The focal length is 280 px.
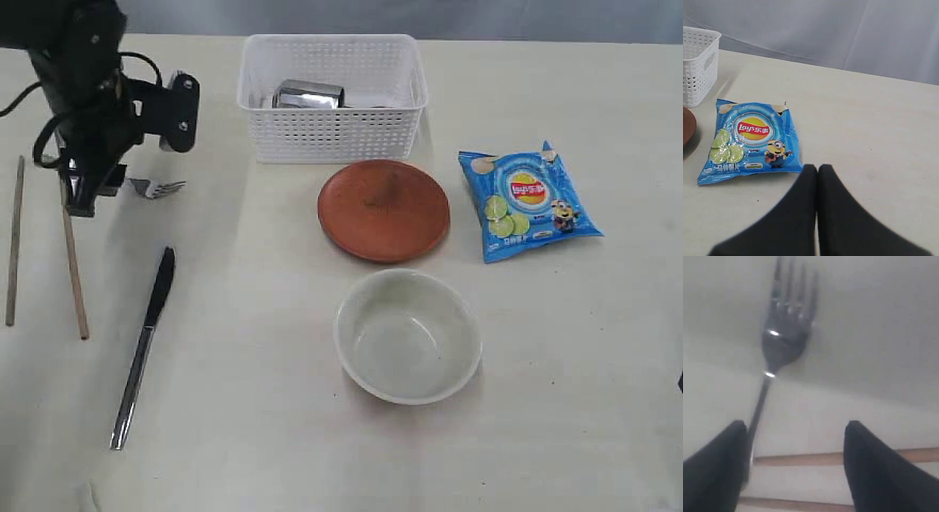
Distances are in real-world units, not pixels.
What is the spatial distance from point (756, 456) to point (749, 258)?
0.514ft

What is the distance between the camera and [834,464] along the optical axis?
0.22m

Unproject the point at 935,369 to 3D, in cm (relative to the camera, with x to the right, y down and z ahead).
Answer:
(6.6, -0.8, 15.5)

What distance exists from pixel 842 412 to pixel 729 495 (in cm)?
10.6

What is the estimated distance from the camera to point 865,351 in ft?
0.53

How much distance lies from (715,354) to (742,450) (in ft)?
0.34

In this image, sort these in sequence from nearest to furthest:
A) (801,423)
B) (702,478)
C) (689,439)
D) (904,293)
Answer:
(702,478), (904,293), (801,423), (689,439)

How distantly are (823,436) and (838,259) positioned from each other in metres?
0.12

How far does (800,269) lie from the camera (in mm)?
146

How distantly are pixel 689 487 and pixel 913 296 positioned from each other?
12.4cm

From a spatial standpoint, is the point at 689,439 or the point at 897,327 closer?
the point at 897,327

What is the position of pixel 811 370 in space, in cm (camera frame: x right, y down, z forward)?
(0.0, -0.9, 17.7)

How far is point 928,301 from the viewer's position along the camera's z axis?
0.451ft

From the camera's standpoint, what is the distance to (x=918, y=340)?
149 millimetres

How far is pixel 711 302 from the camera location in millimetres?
171

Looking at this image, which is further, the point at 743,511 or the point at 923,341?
the point at 743,511

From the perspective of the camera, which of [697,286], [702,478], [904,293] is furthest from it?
[697,286]

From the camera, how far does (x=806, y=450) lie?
217 millimetres

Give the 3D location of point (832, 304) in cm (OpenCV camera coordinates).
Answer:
(1.1, -4.3, 15.1)

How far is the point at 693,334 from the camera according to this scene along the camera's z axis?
0.19 m

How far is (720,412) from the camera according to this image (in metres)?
0.22

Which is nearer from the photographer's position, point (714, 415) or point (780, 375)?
point (780, 375)

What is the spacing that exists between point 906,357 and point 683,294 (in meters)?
0.14
